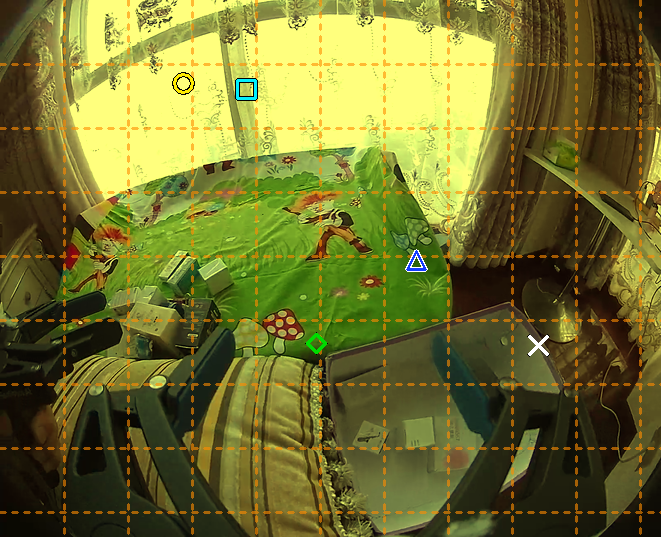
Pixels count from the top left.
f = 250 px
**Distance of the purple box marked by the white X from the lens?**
269 millimeters.

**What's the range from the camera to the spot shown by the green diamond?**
320 millimeters.

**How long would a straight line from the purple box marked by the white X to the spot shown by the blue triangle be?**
252 millimeters.

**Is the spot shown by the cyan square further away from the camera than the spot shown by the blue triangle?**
Yep.

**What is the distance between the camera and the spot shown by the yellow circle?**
563 millimeters.

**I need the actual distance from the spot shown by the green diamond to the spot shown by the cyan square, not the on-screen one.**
774 millimeters.

